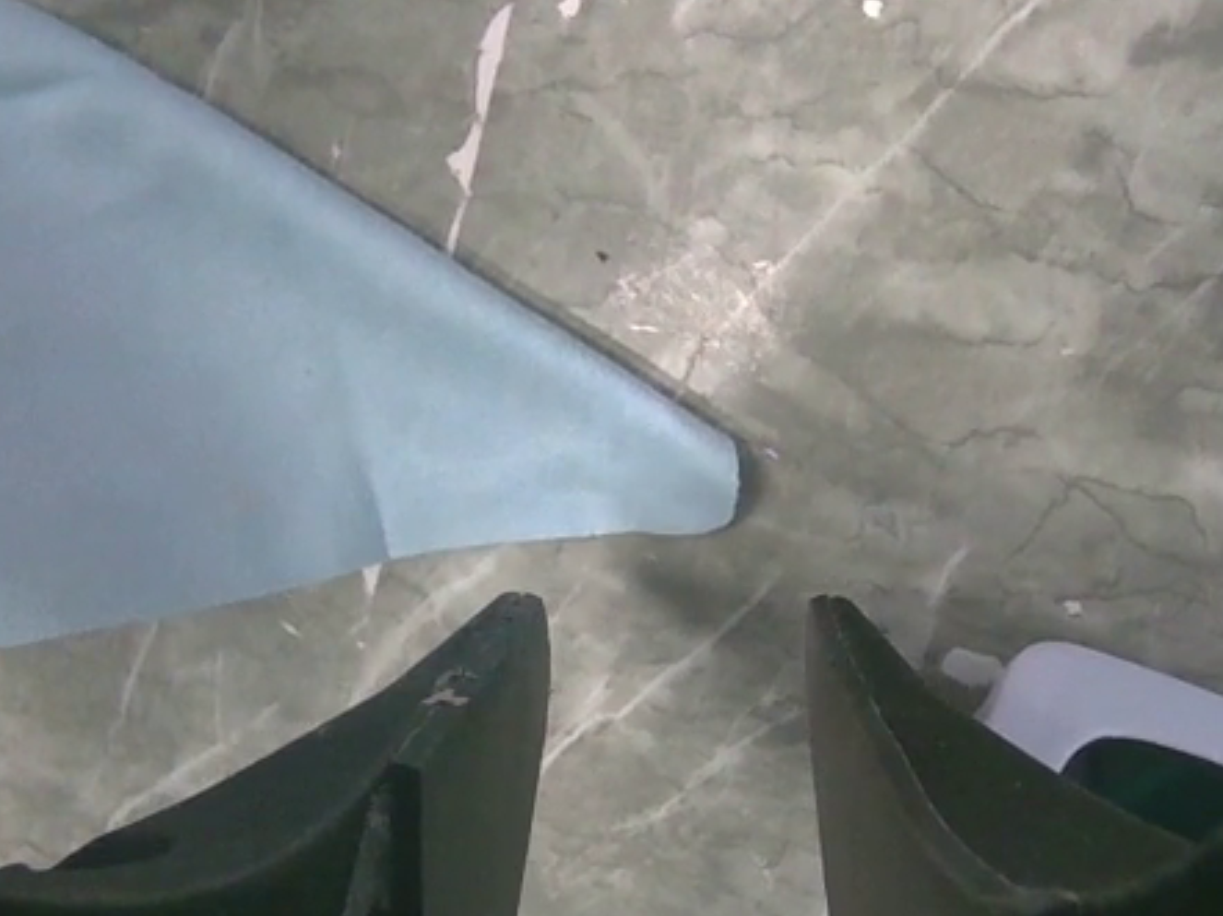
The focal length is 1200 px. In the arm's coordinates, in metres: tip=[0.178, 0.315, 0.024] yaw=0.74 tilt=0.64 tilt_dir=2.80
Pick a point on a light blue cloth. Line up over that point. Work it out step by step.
Light blue cloth: pixel (29, 327)
Going straight down, the gripper lands at: (709, 567)
Error right in the image: about -0.089 m
Error up in the image: about 0.032 m
Image right, in the arm's axes = (cos(yaw), sin(yaw)) = (cos(0.74), sin(0.74)) = (0.738, 0.674)
Image up, in the arm's axes = (-sin(yaw), cos(yaw)) = (-0.674, 0.738)
Move = error right * image right + error up * image up = -0.089 * (0.738, 0.674) + 0.032 * (-0.674, 0.738) = (-0.087, -0.036) m
New position = tip + move = (0.178, 0.315) + (-0.087, -0.036) = (0.091, 0.279) m
Distance to move = sqrt((-0.087)^2 + (-0.036)^2) = 0.094 m
Lined up already (within 0.02 m)? 0.094 >= 0.02, so no
